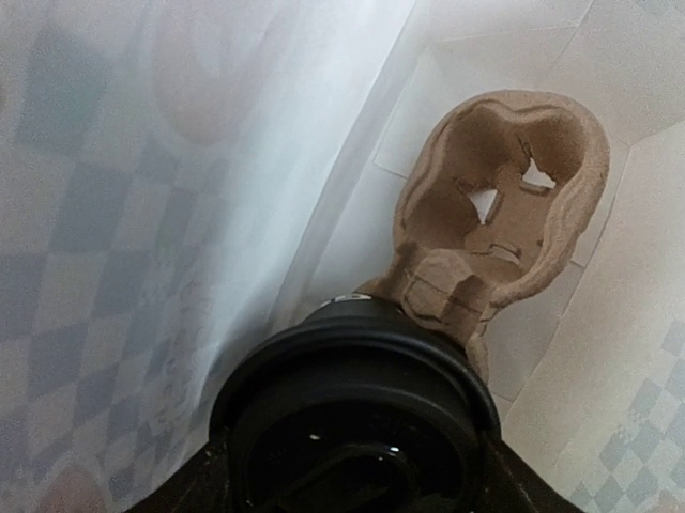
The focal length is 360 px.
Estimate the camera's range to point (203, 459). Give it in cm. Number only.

7.5

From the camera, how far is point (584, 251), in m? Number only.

0.191

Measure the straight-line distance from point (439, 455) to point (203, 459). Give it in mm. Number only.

57

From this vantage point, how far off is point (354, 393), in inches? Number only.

3.0

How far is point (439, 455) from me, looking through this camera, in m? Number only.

0.075

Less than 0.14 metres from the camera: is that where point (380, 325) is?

yep

